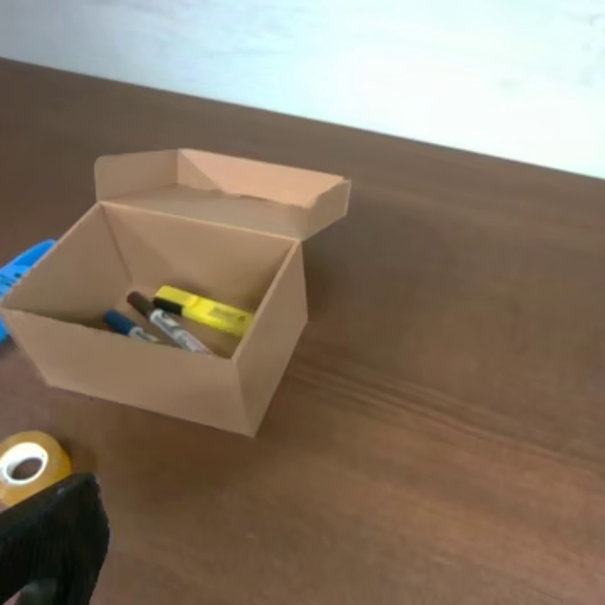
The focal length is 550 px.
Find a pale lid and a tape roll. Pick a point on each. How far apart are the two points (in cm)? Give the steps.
Pale lid: pixel (212, 187), depth ≈ 59.4 cm
Tape roll: pixel (26, 464), depth ≈ 41.6 cm
Offset in the image plane ≈ 26.6 cm
Depth offset = 59.4 − 41.6 = 17.8 cm
Total distance = √(offset in the image plane² + depth offset²) = √(26.6² + 17.8²) = 32.0 cm
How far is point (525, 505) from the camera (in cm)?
40.6
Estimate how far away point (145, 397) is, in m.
0.437
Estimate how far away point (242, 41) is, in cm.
74.3
